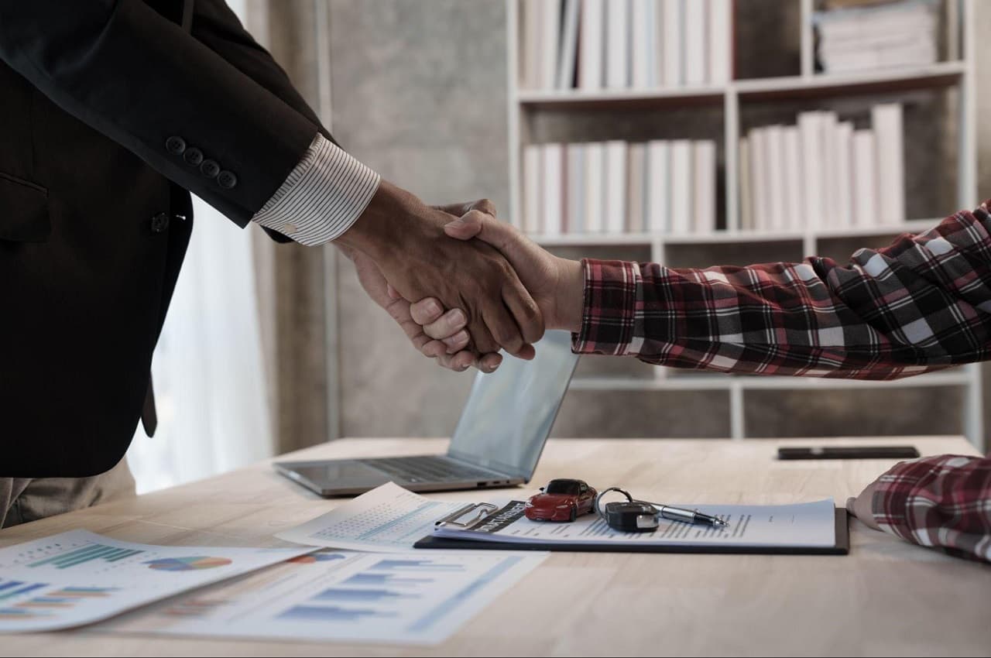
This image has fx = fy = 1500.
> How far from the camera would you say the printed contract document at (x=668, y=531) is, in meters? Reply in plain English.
Approximately 1.085 metres.
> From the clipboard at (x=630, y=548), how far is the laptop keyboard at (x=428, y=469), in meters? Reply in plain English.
0.427 metres
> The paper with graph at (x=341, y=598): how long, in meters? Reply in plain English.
About 0.275 metres, I think.
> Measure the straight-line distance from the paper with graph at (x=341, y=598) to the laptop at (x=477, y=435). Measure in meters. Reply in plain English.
I'd say 0.591 metres.
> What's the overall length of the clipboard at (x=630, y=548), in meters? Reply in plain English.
It measures roughly 0.304 metres.
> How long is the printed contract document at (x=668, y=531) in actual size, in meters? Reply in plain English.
I'd guess 0.292 metres.
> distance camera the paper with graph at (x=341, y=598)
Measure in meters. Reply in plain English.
About 0.935 metres.
